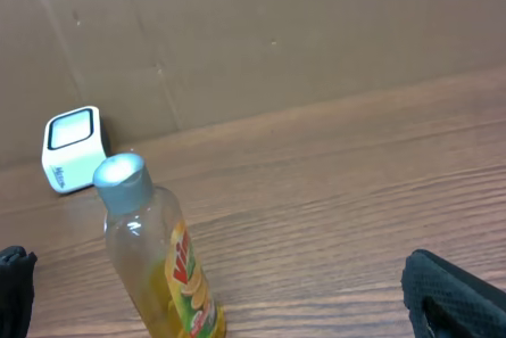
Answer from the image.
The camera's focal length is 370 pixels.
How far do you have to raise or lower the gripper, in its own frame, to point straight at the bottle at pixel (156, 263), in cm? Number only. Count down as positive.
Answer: 9.3
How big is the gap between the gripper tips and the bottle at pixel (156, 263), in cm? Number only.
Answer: 14.1
